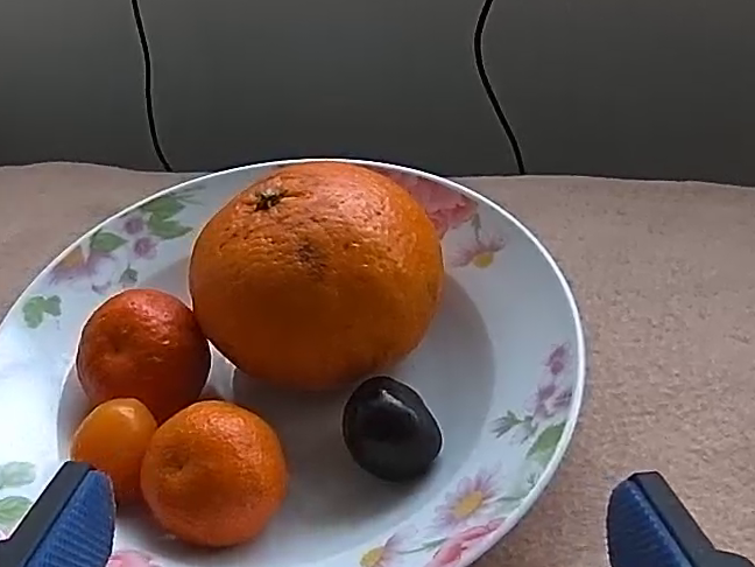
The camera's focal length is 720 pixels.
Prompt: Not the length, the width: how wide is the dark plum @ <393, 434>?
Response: roughly 2.8 centimetres

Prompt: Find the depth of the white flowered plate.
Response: roughly 16.4 centimetres

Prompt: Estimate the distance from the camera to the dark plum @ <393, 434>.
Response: roughly 17.9 centimetres

